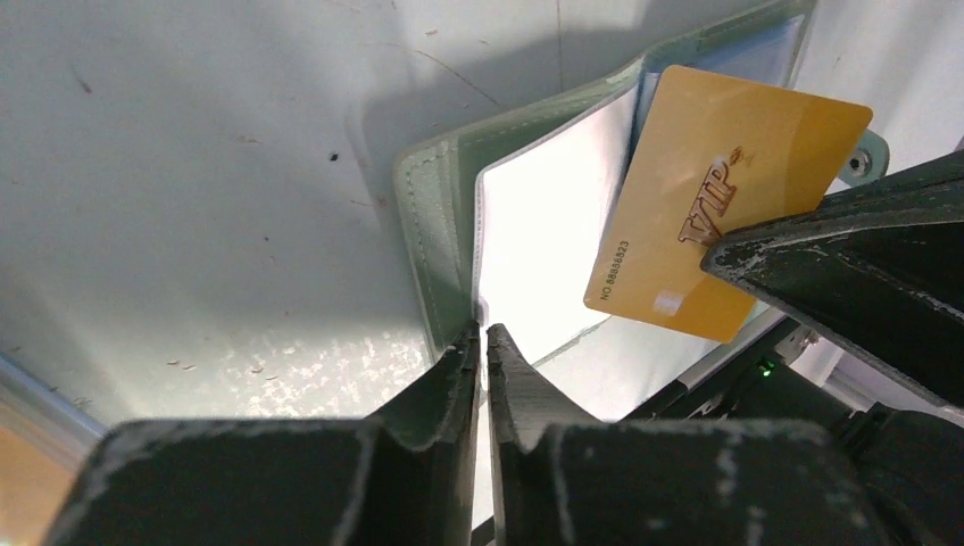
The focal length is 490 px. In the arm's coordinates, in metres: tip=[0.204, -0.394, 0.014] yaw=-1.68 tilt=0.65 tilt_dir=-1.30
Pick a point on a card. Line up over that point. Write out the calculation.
Card: at (748, 142)
Where the gripper would land: (468, 324)
Offset right in the image ≈ 0.073 m
Offset up in the image ≈ 0.052 m
Image right, in the arm's axes = (cos(yaw), sin(yaw)) = (cos(-1.68), sin(-1.68)) = (-0.109, -0.994)
Image up, in the arm's axes = (-sin(yaw), cos(yaw)) = (0.994, -0.109)
Move = offset right * image right + offset up * image up = 0.073 * (-0.109, -0.994) + 0.052 * (0.994, -0.109) = (0.044, -0.078) m
New position = tip + move = (0.204, -0.394) + (0.044, -0.078) = (0.248, -0.472) m
Distance to move = sqrt(0.044^2 + (-0.078)^2) = 0.090 m
Already lined up (within 0.02 m)? 0.090 >= 0.02, so no
